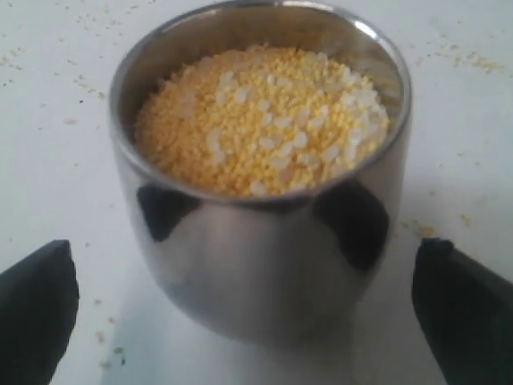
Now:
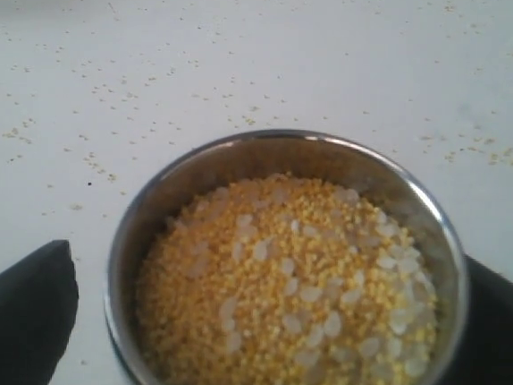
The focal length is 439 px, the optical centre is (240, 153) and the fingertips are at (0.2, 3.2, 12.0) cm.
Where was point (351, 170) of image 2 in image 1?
[322, 37]
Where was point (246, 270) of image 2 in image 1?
[228, 110]
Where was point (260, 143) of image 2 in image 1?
[241, 17]
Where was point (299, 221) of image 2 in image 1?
[274, 76]
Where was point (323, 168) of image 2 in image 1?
[297, 39]
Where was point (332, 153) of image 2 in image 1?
[306, 23]
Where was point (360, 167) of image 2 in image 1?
[329, 33]
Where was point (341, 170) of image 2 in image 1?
[313, 38]
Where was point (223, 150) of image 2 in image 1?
[208, 21]
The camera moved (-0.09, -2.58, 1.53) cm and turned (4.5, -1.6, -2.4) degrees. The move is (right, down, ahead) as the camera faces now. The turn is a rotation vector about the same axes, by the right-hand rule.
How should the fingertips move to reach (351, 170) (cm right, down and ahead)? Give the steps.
Same point in image 1: (322, 37)
Lens distortion: small
Without the rotation = (322, 37) rotated by (-4.5, 1.6, 2.4) degrees = (337, 76)
Parallax in y = 76 - 170 = -94 px
Pixels from centre = 76 - 153 = -77 px
Depth = (focal length × move down - pixels from centre × move ahead) / parallax = (439 × (-2.58) - (-77) × 1.53) / (-94) = (-1132.62 - (-117.81)) / (-94) = -1014.81 / (-94) = 10.8 cm
Right of the camera = (x - centre x) × depth / focal length = (351 - 240) × 10.8 / 439 = 2.7 cm
Down from the camera = (y - centre y) × depth / focal length = (170 - 153) × 10.8 / 439 = 0.4 cm
Offset = (right, down, depth) - fingertips = (2.7, 0.4, 10.8) - (0.2, 3.2, 12.0) = (2.5, -2.8, -1.2) cm
Between the fingers? no
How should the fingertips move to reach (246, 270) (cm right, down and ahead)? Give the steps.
Same point in image 1: (228, 110)
Lens distortion: small
Without the rotation = (228, 110) rotated by (-4.5, 1.6, 2.4) degrees = (241, 144)
Parallax in y = 144 - 270 = -126 px
Pixels from centre = 144 - 153 = -9 px
Depth = (focal length × move down - pixels from centre × move ahead) / parallax = (439 × (-2.58) - (-9) × 1.53) / (-126) = (-1132.62 - (-13.77)) / (-126) = -1118.85 / (-126) = 8.9 cm
Right of the camera = (x - centre x) × depth / focal length = (246 - 240) × 8.9 / 439 = 0.1 cm
Down from the camera = (y - centre y) × depth / focal length = (270 - 153) × 8.9 / 439 = 2.4 cm
Offset = (right, down, depth) - fingertips = (0.1, 2.4, 8.9) - (0.2, 3.2, 12.0) = (-0.1, -0.8, -3.1) cm
Between the fingers? no
